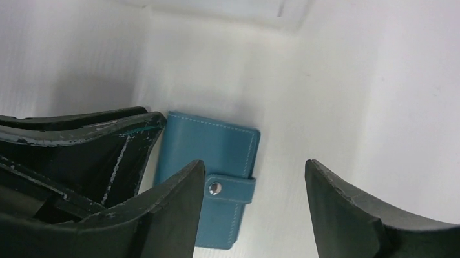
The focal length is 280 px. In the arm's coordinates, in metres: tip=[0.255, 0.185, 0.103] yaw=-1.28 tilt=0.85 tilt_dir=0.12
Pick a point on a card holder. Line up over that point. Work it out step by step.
Card holder: at (217, 142)
Where the gripper would land: (235, 148)
Offset right in the picture ≈ -0.014 m
Offset up in the picture ≈ 0.005 m
Picture right, in the arm's axes = (cos(yaw), sin(yaw)) = (cos(-1.28), sin(-1.28)) = (0.287, -0.958)
Picture up, in the arm's axes = (-sin(yaw), cos(yaw)) = (0.958, 0.287)
Move = offset right × picture right + offset up × picture up = -0.014 × (0.287, -0.958) + 0.005 × (0.958, 0.287) = (0.001, 0.015) m
New position = tip + move = (0.255, 0.185) + (0.001, 0.015) = (0.256, 0.200) m
Length of the move = √(0.001² + 0.015²) = 0.015 m
Lined up before moving (within 0.02 m)? 0.015 < 0.02, so yes
